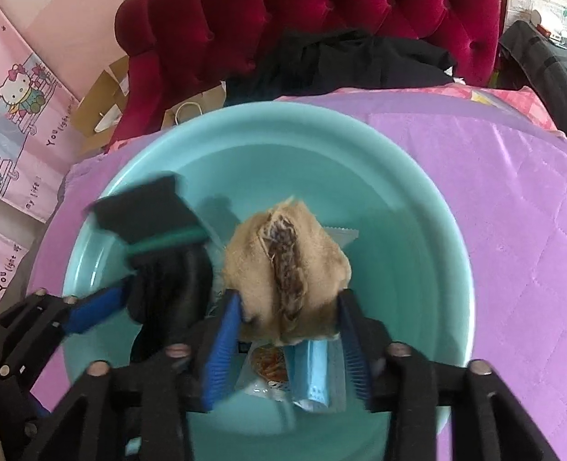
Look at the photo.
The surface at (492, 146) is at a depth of 0.214 meters.
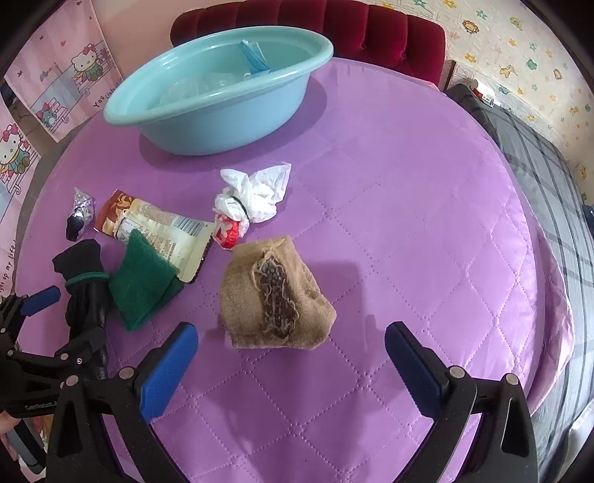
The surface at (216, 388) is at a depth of 0.143 meters.
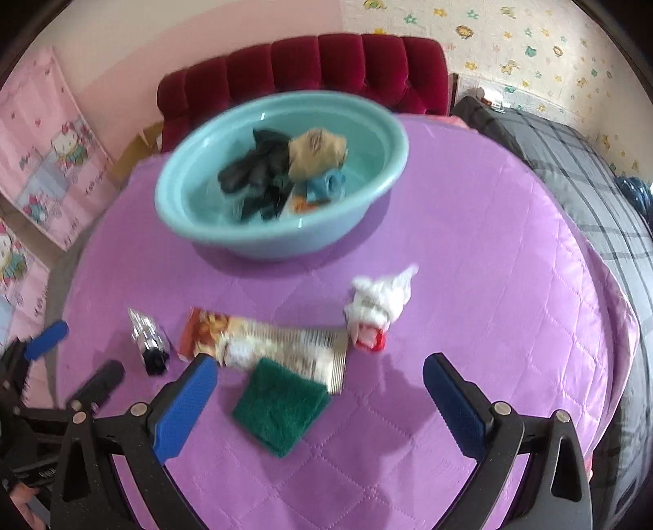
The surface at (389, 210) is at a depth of 0.277 meters.
